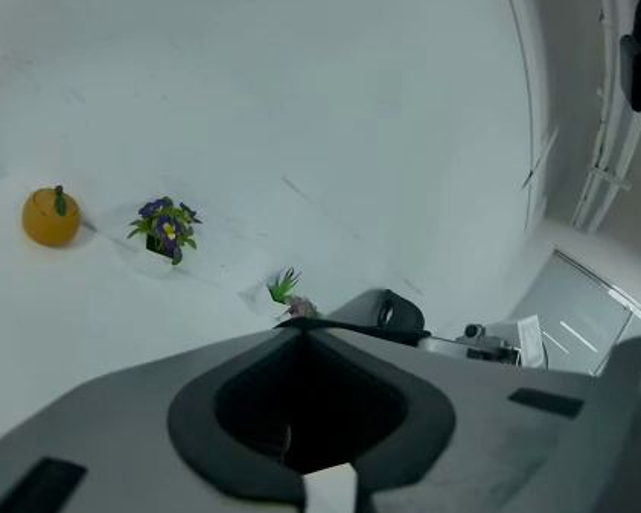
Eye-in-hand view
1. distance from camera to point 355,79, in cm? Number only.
39.6
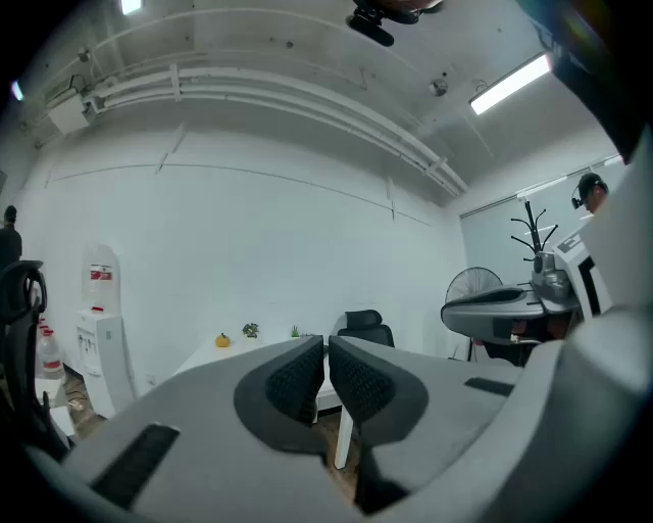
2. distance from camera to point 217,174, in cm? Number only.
106.4
